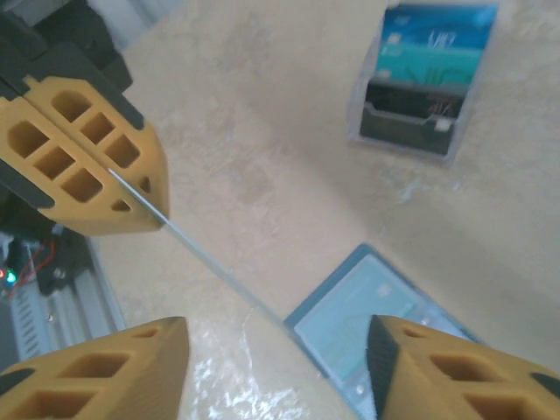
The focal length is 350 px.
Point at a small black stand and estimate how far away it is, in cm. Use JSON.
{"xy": [424, 79], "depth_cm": 31.7}
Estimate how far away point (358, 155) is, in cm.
35.7
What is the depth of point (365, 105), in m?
0.33
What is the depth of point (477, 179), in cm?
30.6
